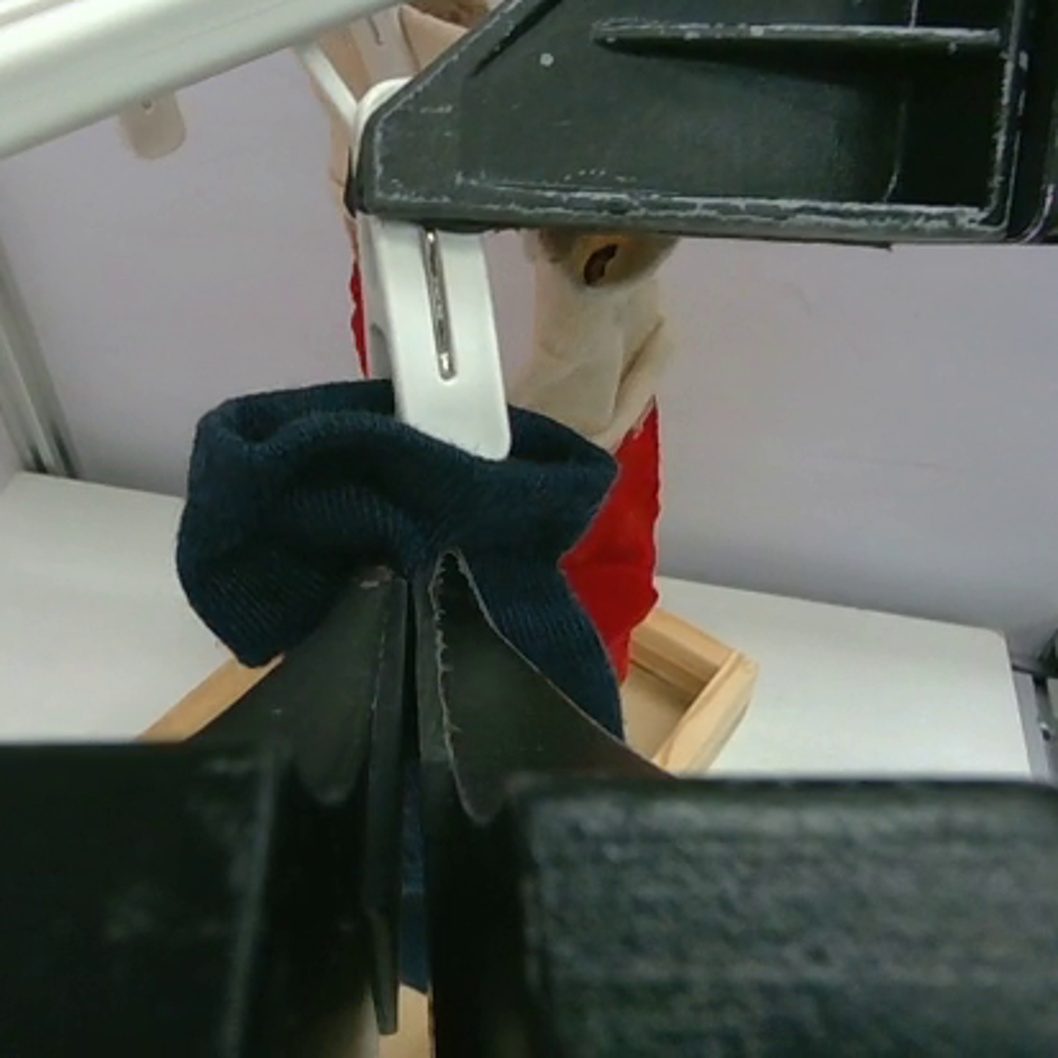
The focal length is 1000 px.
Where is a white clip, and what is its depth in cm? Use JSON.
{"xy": [429, 303], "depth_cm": 13.1}
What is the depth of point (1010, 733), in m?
0.568
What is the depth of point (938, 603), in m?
0.635
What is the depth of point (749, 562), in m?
0.652
